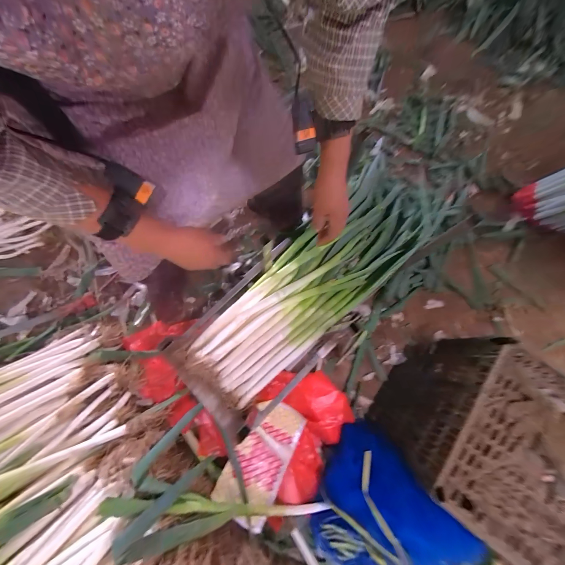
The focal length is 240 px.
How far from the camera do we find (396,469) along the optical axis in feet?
2.162

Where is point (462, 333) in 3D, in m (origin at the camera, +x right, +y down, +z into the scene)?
(0.691, 0.197, 0.928)

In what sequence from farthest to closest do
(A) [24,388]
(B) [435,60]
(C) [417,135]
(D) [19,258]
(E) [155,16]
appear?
(B) [435,60] → (C) [417,135] → (D) [19,258] → (A) [24,388] → (E) [155,16]

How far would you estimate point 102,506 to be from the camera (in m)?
0.517

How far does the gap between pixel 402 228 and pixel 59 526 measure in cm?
114.1

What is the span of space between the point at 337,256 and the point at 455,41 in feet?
4.857

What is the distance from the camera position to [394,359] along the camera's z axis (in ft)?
3.016

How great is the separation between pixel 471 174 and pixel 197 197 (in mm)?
1216

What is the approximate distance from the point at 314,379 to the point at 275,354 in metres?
0.194

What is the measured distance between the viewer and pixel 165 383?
768mm

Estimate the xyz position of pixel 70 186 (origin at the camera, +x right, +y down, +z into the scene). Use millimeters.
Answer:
(-238, -107, 270)

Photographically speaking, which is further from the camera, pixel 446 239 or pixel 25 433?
pixel 446 239

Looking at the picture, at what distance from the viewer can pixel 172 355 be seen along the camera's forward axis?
2.040 ft

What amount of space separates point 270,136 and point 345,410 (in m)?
0.826

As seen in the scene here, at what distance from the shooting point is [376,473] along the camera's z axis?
68.2 centimetres

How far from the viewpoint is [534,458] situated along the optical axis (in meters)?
0.618

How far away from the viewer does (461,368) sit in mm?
811

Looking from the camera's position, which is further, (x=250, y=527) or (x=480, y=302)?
(x=480, y=302)

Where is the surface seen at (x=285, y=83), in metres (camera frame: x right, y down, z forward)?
(0.006, -0.388, 0.470)

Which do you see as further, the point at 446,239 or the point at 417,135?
the point at 417,135

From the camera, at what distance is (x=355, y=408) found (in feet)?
2.880

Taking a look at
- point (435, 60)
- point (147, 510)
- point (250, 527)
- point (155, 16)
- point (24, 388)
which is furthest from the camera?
point (435, 60)

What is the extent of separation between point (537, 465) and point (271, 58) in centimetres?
111.9
